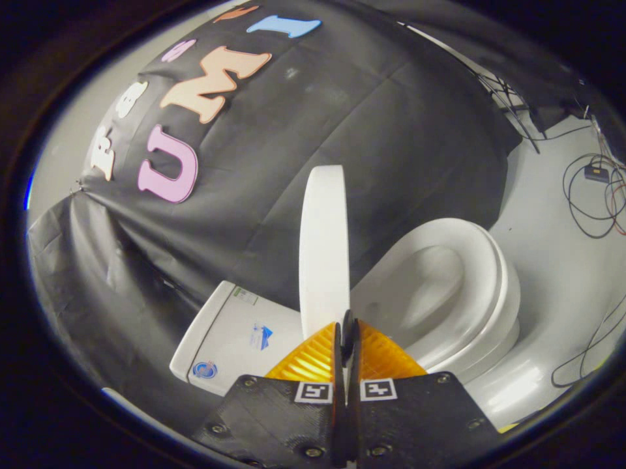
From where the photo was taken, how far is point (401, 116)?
0.515 m

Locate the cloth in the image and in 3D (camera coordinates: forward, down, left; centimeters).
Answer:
[341,149], at (59.1, -29.3, -7.6)

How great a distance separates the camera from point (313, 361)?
9.0 centimetres

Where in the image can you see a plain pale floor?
(568,281)

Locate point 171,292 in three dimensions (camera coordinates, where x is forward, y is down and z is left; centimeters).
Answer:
(69.8, 25.5, 58.8)

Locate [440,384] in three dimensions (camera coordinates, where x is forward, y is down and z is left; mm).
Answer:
(51, 68, -46)

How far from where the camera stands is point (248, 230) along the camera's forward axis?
2.480 feet

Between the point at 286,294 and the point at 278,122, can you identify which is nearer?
the point at 278,122

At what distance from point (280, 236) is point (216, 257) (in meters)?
0.305

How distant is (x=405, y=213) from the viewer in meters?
0.653

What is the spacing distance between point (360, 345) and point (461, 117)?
800mm

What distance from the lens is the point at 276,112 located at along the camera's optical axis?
1.853 ft

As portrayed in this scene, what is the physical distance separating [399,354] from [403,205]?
2.076 feet

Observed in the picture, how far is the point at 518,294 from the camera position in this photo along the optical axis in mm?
180

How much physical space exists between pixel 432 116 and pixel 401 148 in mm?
176

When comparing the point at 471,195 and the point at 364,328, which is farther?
the point at 471,195

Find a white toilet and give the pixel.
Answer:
[438,307]

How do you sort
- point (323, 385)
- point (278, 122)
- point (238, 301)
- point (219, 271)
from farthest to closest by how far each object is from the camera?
1. point (219, 271)
2. point (278, 122)
3. point (238, 301)
4. point (323, 385)

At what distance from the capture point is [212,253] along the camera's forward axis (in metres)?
0.806

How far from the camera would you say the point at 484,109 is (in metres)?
0.458
